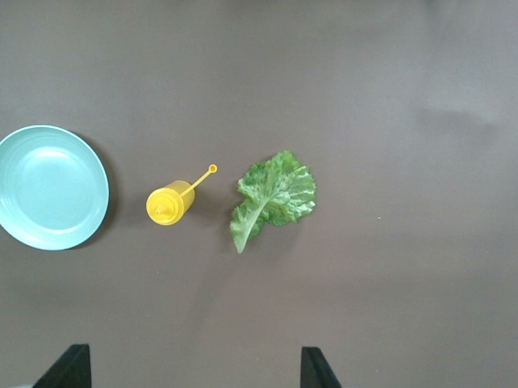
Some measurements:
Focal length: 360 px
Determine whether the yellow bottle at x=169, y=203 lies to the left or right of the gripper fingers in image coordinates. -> Left.
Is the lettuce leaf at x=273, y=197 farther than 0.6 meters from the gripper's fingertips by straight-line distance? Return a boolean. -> False
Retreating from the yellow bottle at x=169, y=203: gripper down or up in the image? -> Down.
